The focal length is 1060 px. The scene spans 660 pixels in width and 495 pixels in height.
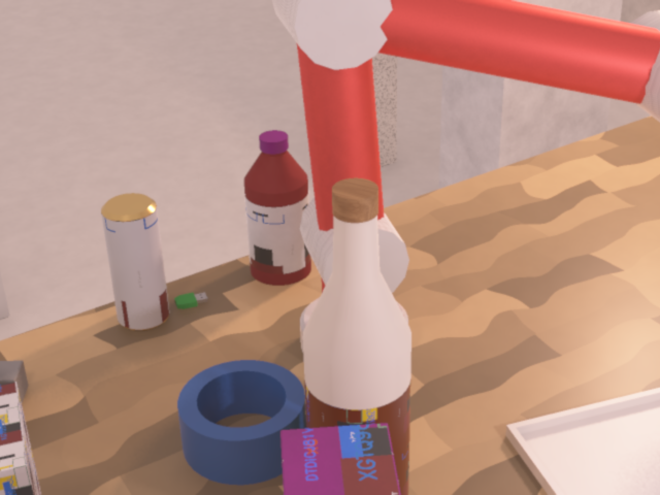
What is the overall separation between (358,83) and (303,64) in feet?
0.156

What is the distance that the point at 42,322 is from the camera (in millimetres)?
2648

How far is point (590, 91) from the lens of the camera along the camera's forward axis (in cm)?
86.2

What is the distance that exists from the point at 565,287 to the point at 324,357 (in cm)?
48.3

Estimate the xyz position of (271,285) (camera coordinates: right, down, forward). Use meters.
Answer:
(-0.063, 0.040, 1.143)

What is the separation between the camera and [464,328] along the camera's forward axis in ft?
3.496

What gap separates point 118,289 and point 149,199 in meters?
0.096

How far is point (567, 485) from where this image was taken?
867 millimetres

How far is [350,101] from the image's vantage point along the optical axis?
87.8cm

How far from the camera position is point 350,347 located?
27.88 inches

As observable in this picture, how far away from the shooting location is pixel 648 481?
34.21 inches

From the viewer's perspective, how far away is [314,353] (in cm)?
72.3

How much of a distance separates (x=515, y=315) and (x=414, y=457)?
0.789 feet

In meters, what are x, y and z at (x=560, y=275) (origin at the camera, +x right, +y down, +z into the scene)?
(0.249, 0.031, 1.145)
